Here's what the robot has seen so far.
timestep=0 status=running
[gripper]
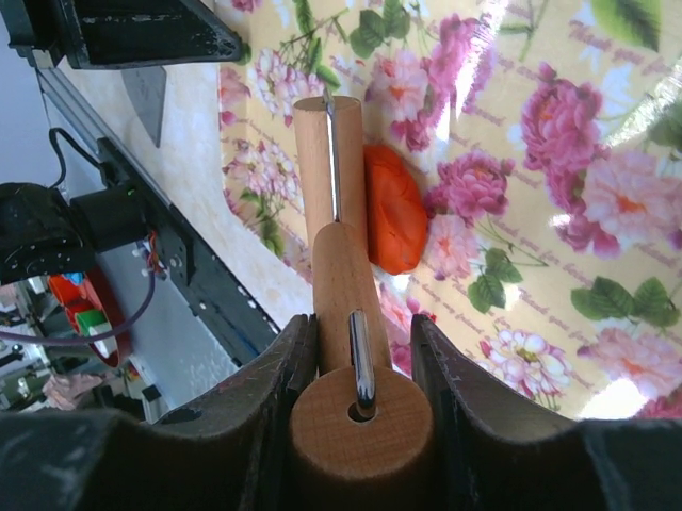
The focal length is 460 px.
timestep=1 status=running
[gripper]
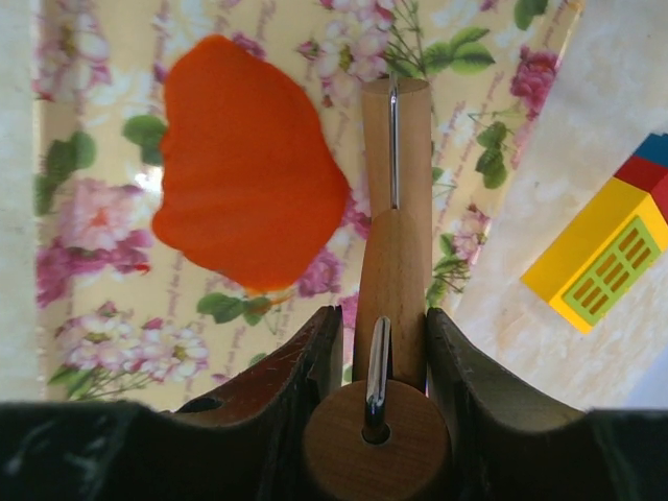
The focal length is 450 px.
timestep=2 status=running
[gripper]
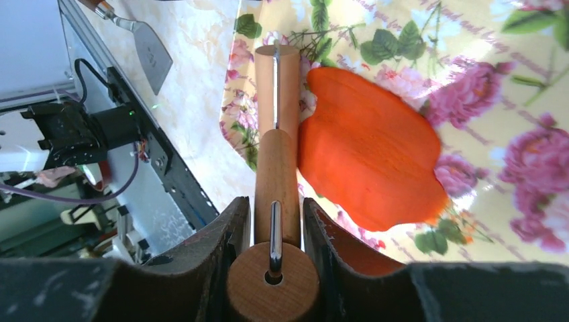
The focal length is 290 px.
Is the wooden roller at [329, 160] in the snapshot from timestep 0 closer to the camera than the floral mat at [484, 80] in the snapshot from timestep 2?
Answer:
no
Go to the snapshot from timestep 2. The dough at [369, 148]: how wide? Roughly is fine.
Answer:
107 millimetres
